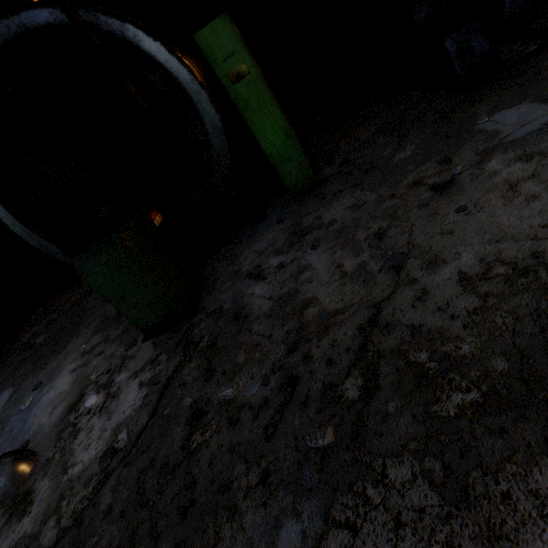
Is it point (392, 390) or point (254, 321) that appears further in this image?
point (254, 321)

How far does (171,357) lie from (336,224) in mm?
2390

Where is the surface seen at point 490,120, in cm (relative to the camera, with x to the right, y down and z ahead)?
(248, -176, 390)

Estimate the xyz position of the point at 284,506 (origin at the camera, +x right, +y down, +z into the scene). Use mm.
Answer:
(66, 1333, 2065)

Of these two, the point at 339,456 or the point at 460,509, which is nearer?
the point at 460,509

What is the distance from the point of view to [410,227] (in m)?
3.28

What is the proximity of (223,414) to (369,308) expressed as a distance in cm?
145

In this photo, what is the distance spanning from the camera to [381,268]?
10.1 feet

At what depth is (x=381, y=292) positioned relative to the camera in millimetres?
2872

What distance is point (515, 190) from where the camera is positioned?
2866 mm

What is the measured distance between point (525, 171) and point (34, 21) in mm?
5360

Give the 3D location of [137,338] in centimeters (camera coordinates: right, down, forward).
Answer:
(-181, 86, 477)

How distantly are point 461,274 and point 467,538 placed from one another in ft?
5.34

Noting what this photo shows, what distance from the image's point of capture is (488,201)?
2.95 metres

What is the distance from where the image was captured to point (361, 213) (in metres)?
3.95

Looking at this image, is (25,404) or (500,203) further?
(25,404)

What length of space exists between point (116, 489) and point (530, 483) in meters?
2.87

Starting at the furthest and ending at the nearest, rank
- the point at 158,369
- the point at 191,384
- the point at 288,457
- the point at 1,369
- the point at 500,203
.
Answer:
1. the point at 1,369
2. the point at 158,369
3. the point at 191,384
4. the point at 500,203
5. the point at 288,457

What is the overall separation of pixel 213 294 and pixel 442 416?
10.2 ft

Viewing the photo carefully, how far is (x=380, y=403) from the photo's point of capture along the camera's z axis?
2.19m

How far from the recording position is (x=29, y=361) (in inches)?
258

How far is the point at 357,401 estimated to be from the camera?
2287mm

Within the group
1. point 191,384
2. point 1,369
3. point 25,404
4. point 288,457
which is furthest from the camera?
point 1,369
